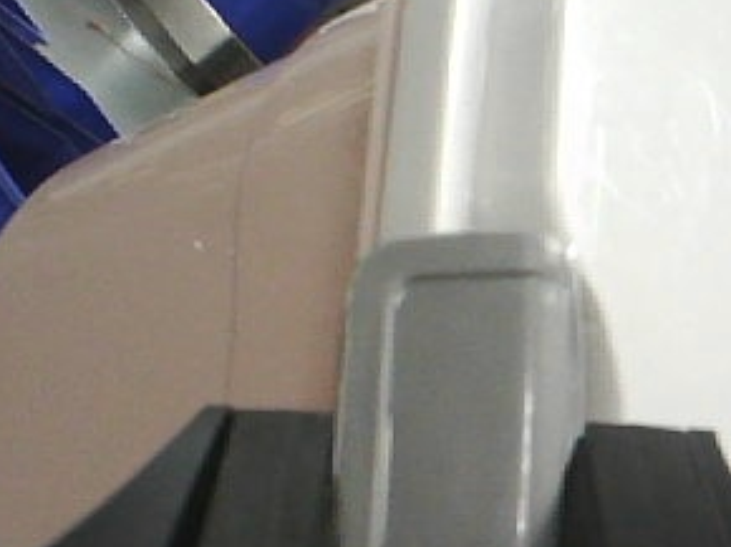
Of the two, the grey latch seen at column 452, row 321 and the spot at pixel column 626, row 112, the one nearest the camera is the grey latch seen at column 452, row 321.
The estimated depth of the spot at pixel column 540, row 434 from the camera is 11 cm.
Along the camera's viewing axis, the spot at pixel column 258, row 152 is 19 cm out.
